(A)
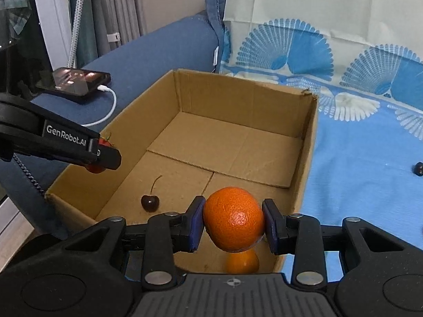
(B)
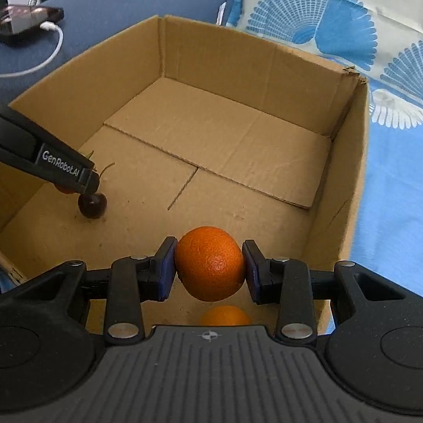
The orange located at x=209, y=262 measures 1.1 inches across.
